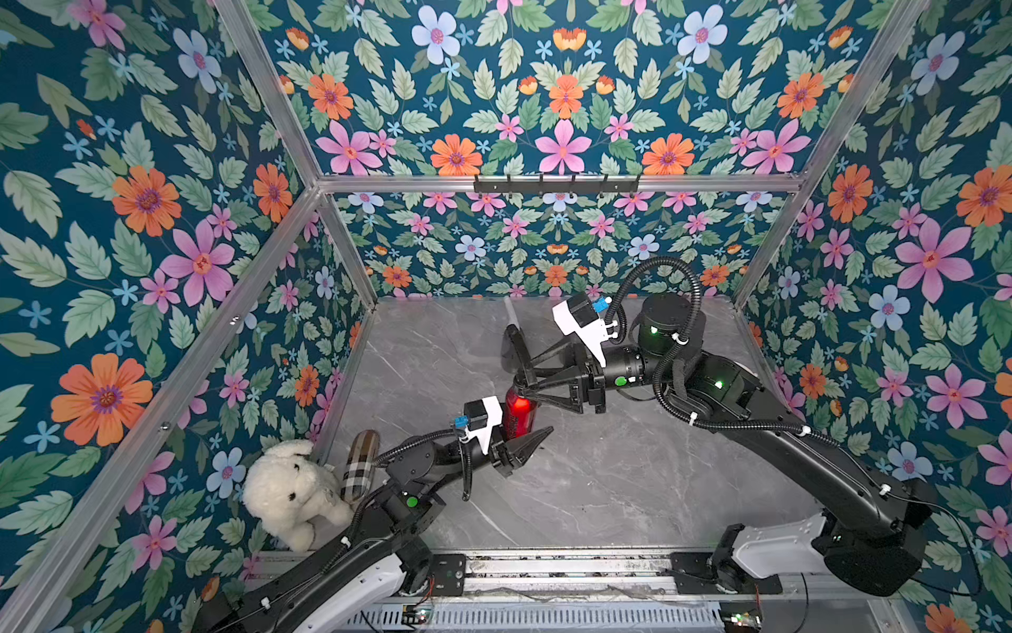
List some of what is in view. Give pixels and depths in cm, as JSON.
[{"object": "white plush dog", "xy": [286, 491], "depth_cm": 67.8}, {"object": "black hook rail", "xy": [605, 187], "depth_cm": 93.9}, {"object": "plaid cylinder pouch", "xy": [358, 473], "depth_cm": 84.8}]
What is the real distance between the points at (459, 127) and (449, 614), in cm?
98.7
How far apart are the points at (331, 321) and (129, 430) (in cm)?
57.1
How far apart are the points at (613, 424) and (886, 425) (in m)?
0.542
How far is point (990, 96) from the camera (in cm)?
57.7
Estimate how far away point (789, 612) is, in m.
0.715
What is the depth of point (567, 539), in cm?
80.1
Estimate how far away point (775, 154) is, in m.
0.910
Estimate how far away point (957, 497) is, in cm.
63.2
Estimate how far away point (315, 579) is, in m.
0.467
